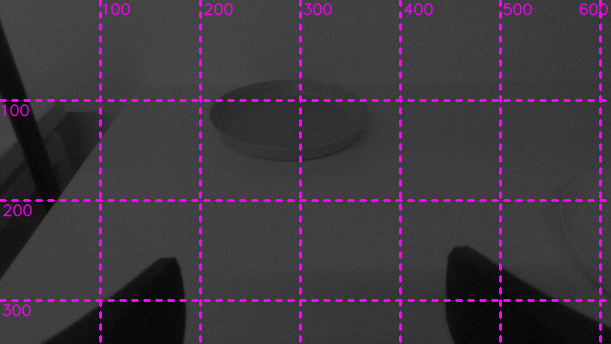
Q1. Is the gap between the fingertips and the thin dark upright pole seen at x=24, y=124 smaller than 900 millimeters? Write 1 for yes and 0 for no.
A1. 1

